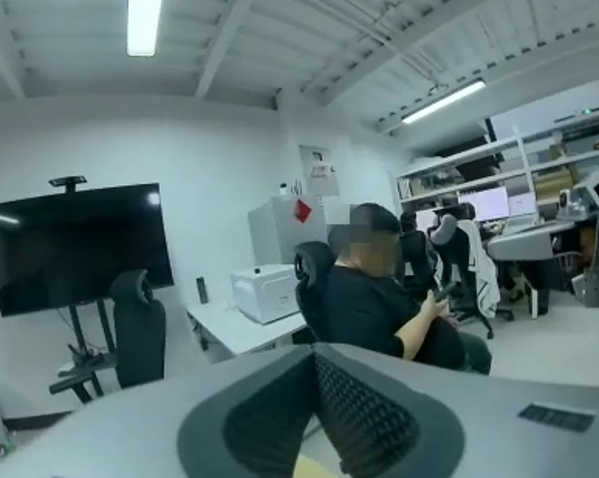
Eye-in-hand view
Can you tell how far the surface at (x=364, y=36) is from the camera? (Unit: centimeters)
235.9
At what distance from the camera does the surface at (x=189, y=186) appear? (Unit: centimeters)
286.7
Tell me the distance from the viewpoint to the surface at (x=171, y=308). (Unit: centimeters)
261.0
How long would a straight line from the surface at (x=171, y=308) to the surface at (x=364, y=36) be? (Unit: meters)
4.279
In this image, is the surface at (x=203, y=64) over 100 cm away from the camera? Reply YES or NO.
YES
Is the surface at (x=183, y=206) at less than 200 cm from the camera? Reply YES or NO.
NO
